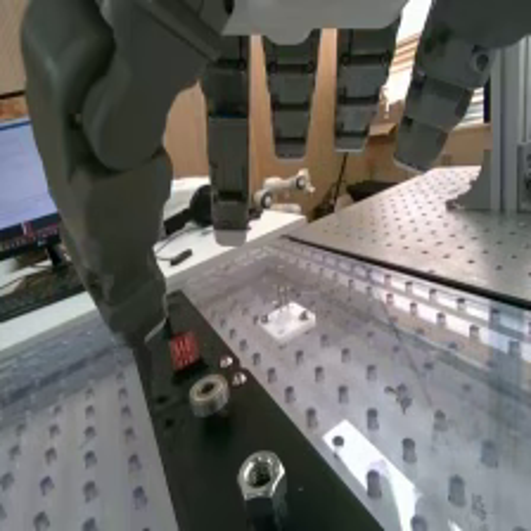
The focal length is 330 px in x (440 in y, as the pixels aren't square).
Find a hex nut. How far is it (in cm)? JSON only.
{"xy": [261, 482], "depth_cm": 13.8}
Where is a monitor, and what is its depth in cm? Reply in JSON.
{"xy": [29, 219], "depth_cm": 89.5}
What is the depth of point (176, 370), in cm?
24.2
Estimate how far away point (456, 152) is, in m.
2.63
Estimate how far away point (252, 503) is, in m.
0.13
